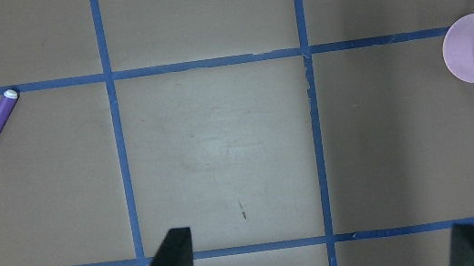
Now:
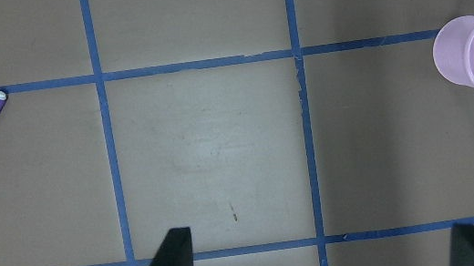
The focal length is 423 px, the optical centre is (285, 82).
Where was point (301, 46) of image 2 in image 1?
[309, 44]
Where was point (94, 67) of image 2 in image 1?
[104, 66]
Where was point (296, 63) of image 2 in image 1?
[305, 61]
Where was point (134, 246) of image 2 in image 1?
[144, 244]
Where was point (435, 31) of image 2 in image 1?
[445, 28]
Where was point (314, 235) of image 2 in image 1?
[322, 233]
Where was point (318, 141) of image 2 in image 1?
[327, 139]
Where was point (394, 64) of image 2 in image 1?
[403, 62]
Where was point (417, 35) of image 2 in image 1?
[427, 32]
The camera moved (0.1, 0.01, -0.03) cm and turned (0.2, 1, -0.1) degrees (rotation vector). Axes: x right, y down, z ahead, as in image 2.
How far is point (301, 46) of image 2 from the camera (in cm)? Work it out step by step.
In image 1: (309, 44)
Lens distortion: small
Corrected for the turn = (309, 44) rotated by (-0.2, -1, 0.1) degrees = (302, 46)
Disparity in x = 302 − 301 = 1 px, too small to triangulate
Estimated depth ≈ 50.4 cm
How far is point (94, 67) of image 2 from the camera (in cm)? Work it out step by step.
In image 1: (104, 66)
Lens distortion: small
Corrected for the turn = (104, 66) rotated by (-0.2, -1, 0.1) degrees = (95, 67)
Disparity in x = 95 − 94 = 1 px, too small to triangulate
Estimated depth ≈ 50.5 cm
